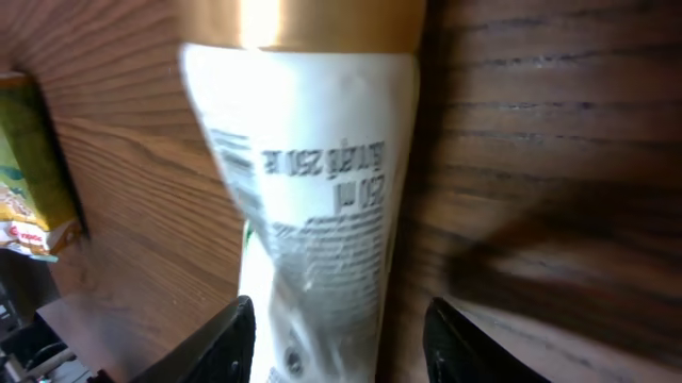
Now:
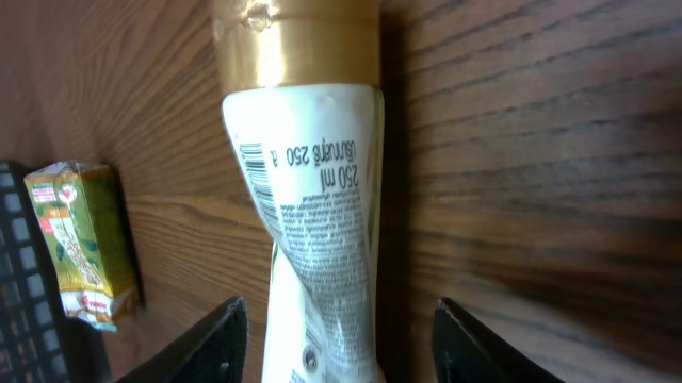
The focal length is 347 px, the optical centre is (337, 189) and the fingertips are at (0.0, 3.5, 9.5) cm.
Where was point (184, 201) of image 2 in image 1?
[129, 135]
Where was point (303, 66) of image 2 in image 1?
[318, 20]
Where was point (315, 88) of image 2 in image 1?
[337, 61]
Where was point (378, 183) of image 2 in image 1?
[401, 184]
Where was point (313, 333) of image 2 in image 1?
[302, 341]
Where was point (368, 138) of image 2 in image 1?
[401, 134]
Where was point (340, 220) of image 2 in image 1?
[355, 248]
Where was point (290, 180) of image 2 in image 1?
[291, 194]
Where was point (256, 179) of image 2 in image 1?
[238, 178]
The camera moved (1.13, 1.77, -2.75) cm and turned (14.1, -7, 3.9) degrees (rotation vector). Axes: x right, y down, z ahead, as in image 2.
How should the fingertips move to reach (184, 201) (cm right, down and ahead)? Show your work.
Match in image 1: (129, 135)
Lens distortion: small
With the camera's turn undone = (129, 135) rotated by (-14.1, 7, -3.9) degrees = (183, 234)
Shift in y = 234 - 201 = 33 px
Pixels from centre = 234 - 189 = 45 px
Depth = (focal length × move down - pixels from centre × move ahead) / shift = (347 × 1.77 - 45 × (-2.75)) / 33 = (614.19 - (-123.75)) / 33 = 737.94 / 33 = 22.4 cm
Right of the camera = (x - centre x) × depth / focal length = (184 - 337) × 22.4 / 347 = -9.9 cm
Down from the camera = (y - centre y) × depth / focal length = (201 - 189) × 22.4 / 347 = 0.8 cm
From the fingertips = (right, down, depth) - fingertips = (-9.9, 0.8, 22.4) - (0.0, 3.5, 9.5) = (-9.9, -2.7, 12.9) cm
Is that point where the fingertips would close? no
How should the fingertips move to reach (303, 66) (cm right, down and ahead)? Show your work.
Match in image 1: (318, 20)
Lens distortion: small
With the camera's turn undone = (318, 20) rotated by (-14.1, 7, -3.9) degrees = (353, 116)
Shift in x = 353 - 303 = 50 px
Pixels from centre = 353 - 337 = 16 px
Depth = (focal length × move right - pixels from centre × move ahead) / shift = (347 × 1.13 - 16 × (-2.75)) / 50 = (392.11 - (-44)) / 50 = 436.11 / 50 = 8.7 cm
Right of the camera = (x - centre x) × depth / focal length = (303 - 337) × 8.7 / 347 = -0.9 cm
Down from the camera = (y - centre y) × depth / focal length = (66 - 189) × 8.7 / 347 = -3.1 cm
From the fingertips = (right, down, depth) - fingertips = (-0.9, -3.1, 8.7) - (0.0, 3.5, 9.5) = (-0.9, -6.6, -0.8) cm
Is that point where the fingertips would close? no
